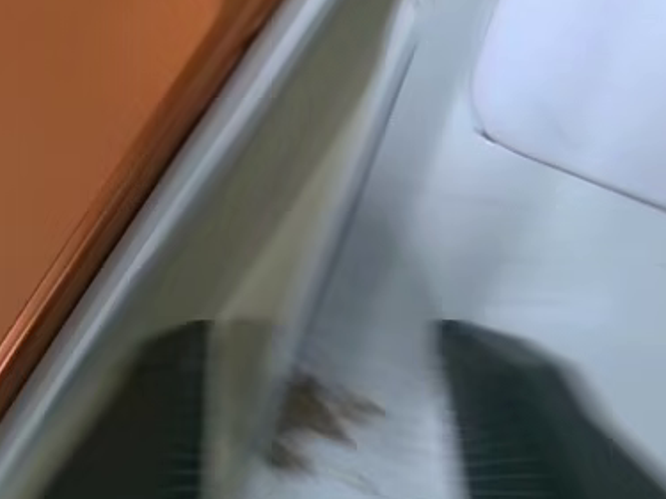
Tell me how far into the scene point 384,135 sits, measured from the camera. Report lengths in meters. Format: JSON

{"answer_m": 0.112}

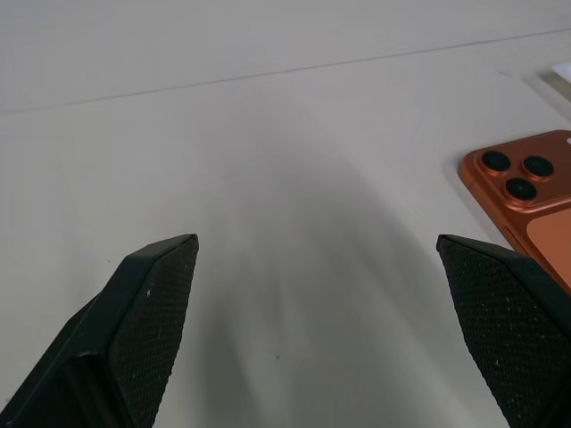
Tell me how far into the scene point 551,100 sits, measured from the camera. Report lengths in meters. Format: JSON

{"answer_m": 0.244}

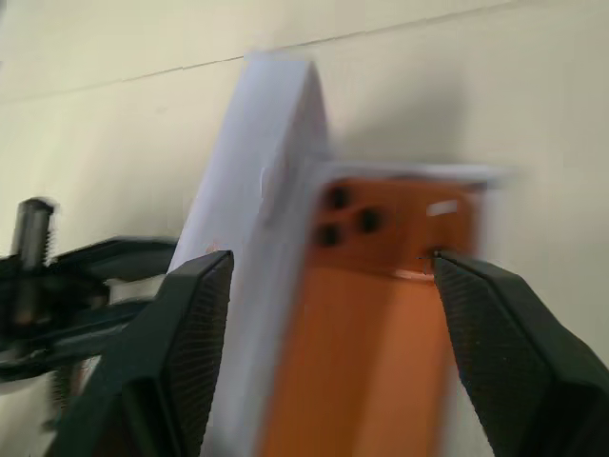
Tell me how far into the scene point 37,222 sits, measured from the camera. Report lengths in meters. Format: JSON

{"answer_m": 0.175}

